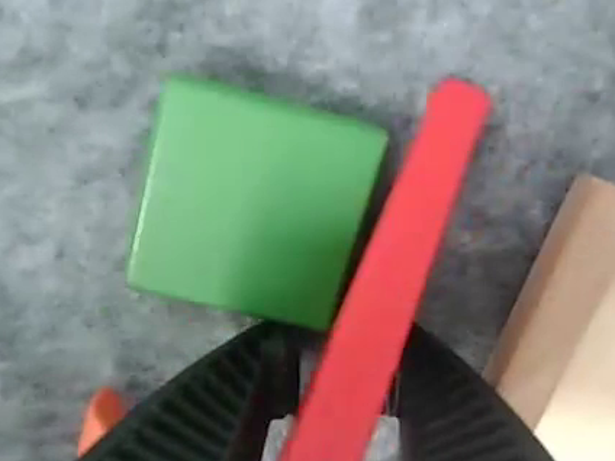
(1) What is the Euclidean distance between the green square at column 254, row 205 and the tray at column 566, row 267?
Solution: Approx. 49 millimetres
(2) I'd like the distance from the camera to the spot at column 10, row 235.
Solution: Approx. 118 millimetres
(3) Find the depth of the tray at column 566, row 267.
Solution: Approx. 100 millimetres
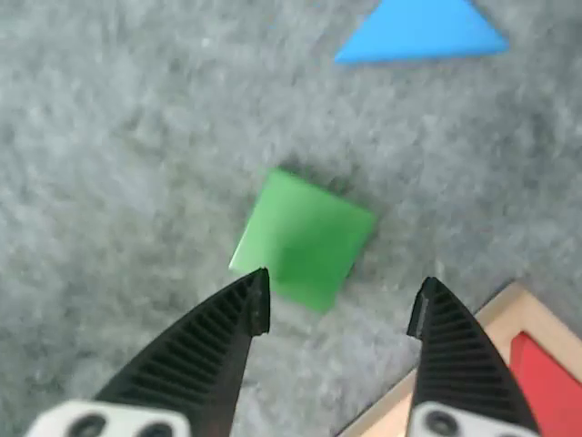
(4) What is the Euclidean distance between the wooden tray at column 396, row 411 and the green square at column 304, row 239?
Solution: Approx. 70 millimetres
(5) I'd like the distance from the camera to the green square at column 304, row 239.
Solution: Approx. 130 millimetres
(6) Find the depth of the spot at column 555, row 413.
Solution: Approx. 141 millimetres
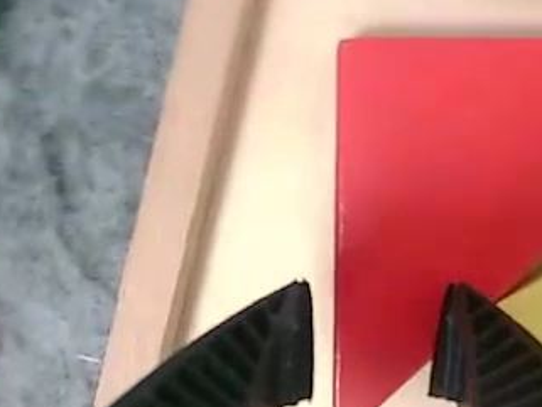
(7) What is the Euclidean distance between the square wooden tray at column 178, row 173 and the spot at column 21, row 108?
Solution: Approx. 33 millimetres
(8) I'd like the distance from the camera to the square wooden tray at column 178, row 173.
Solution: Approx. 136 millimetres
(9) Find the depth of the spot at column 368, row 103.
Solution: Approx. 121 millimetres
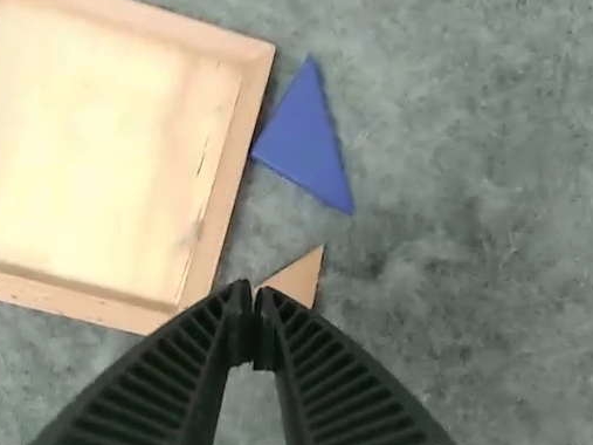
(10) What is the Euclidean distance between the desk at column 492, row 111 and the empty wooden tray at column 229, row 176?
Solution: Approx. 119 millimetres
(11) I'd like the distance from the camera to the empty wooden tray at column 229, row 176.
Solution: Approx. 204 millimetres
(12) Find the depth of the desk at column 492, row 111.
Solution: Approx. 232 millimetres
